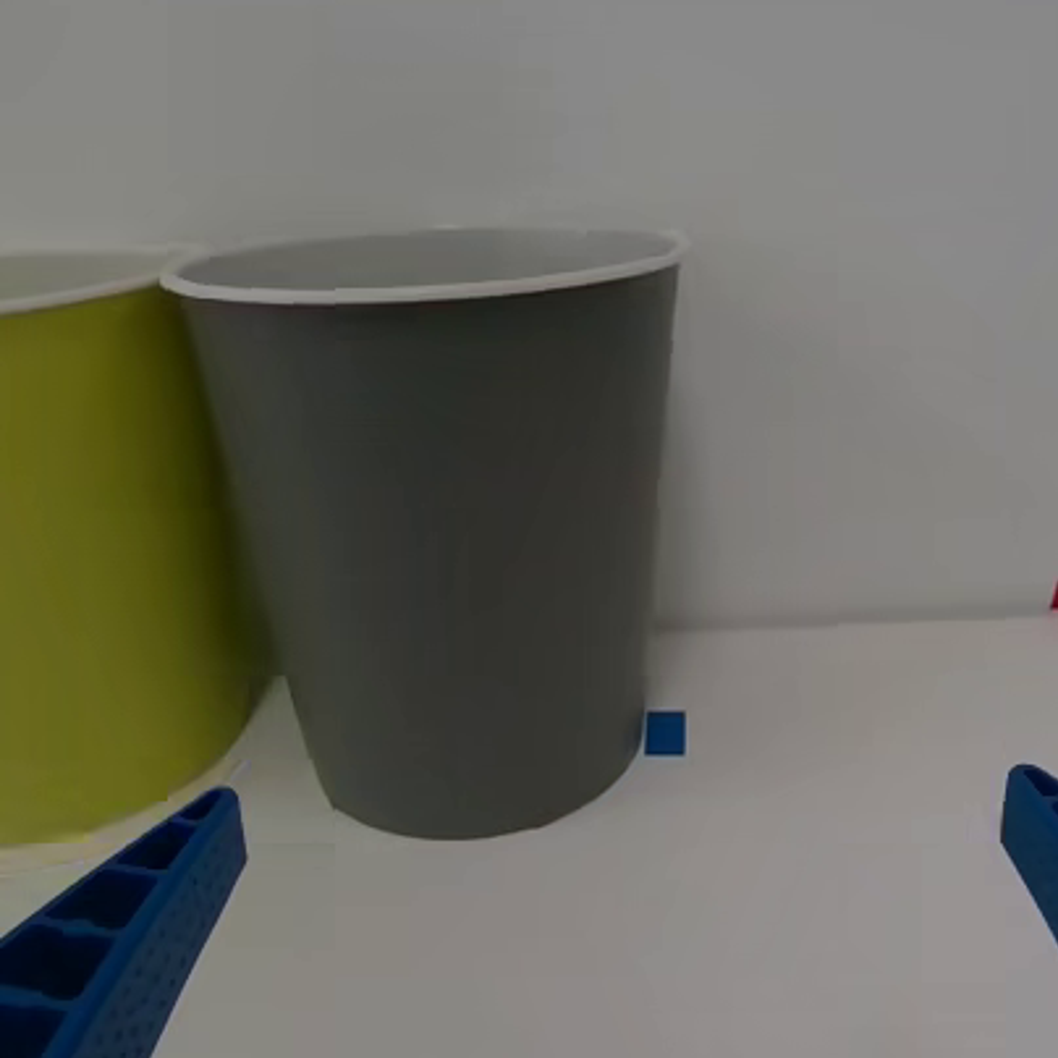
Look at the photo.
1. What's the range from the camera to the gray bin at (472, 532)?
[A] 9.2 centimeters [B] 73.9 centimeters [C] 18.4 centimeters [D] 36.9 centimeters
[D]
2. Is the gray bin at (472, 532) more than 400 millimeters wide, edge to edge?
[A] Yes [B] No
[B]
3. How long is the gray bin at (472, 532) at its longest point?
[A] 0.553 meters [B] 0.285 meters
[B]
